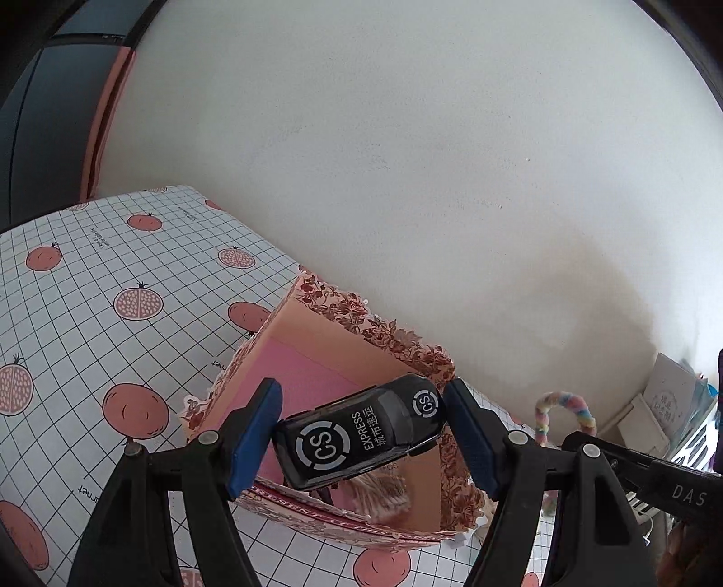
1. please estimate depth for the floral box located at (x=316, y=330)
About 354 millimetres
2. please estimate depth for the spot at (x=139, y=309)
About 268 millimetres
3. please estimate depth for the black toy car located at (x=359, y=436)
About 89 millimetres
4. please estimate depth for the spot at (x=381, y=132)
About 475 millimetres
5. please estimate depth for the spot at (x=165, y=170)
About 636 millimetres
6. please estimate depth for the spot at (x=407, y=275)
About 576 millimetres
